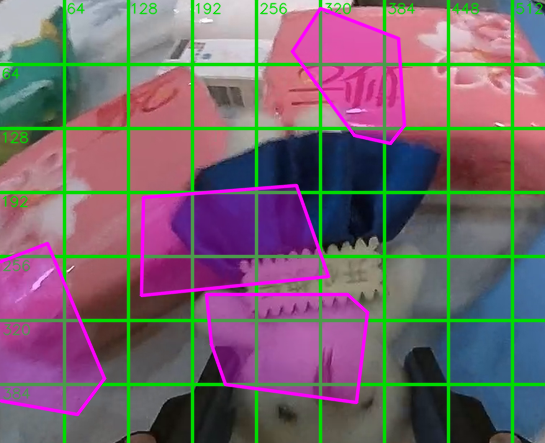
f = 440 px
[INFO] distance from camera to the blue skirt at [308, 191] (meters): 0.12
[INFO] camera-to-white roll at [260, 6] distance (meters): 0.21
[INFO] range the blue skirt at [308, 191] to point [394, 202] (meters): 0.02
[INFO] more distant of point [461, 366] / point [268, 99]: point [268, 99]
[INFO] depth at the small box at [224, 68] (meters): 0.21
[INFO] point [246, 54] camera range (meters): 0.21
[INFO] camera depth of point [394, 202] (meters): 0.11
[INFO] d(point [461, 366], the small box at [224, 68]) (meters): 0.17
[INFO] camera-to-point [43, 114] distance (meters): 0.22
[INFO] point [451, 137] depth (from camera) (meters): 0.14
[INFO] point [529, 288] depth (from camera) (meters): 0.13
